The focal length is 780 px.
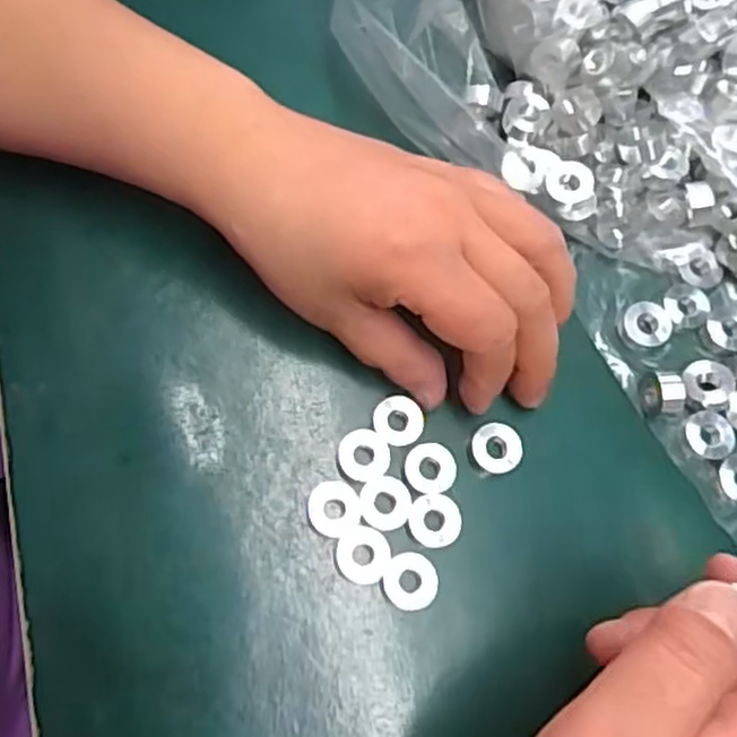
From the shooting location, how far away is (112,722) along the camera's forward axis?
25.8 cm

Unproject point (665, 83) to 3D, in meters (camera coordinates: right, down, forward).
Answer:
(0.118, -0.114, 0.314)

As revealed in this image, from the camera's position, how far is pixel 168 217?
0.302 metres

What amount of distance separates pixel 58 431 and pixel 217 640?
9.2cm

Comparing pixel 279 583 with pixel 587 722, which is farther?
pixel 279 583

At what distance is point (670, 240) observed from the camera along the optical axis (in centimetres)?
31.5

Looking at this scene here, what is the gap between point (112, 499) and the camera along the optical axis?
0.908ft

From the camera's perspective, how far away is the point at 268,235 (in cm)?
25.5

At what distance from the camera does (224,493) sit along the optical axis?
28.1cm

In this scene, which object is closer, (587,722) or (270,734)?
(587,722)

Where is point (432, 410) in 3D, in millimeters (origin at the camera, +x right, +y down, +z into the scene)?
(23, 15, 291)

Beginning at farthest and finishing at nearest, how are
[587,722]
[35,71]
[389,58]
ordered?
1. [389,58]
2. [35,71]
3. [587,722]

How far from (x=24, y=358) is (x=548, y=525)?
201 millimetres

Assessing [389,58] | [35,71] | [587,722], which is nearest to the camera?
[587,722]

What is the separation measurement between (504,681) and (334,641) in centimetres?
5.8

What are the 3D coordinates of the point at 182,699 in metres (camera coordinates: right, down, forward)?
(-0.061, 0.108, 0.262)

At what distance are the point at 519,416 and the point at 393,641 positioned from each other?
91 mm

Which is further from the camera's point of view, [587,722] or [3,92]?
[3,92]

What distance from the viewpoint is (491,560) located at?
0.286 m

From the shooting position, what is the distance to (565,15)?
0.991 ft

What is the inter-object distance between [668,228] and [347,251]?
145 millimetres

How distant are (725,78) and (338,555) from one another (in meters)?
0.239

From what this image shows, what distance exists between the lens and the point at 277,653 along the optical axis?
0.270 metres
